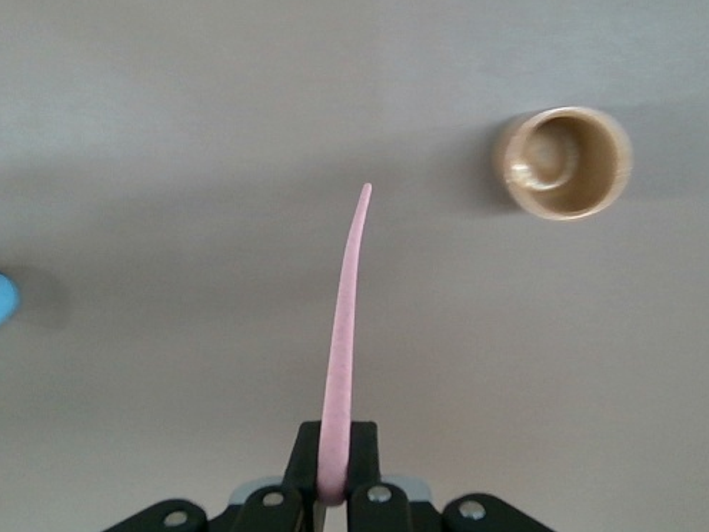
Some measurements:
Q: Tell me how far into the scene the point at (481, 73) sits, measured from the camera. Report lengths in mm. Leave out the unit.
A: 488
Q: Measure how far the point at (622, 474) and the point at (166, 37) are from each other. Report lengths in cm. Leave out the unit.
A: 63.4
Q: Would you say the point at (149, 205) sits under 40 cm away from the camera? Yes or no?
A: no
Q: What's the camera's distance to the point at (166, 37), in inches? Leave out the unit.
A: 20.8
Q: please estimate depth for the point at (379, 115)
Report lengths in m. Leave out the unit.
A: 0.514
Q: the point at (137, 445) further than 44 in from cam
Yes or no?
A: no
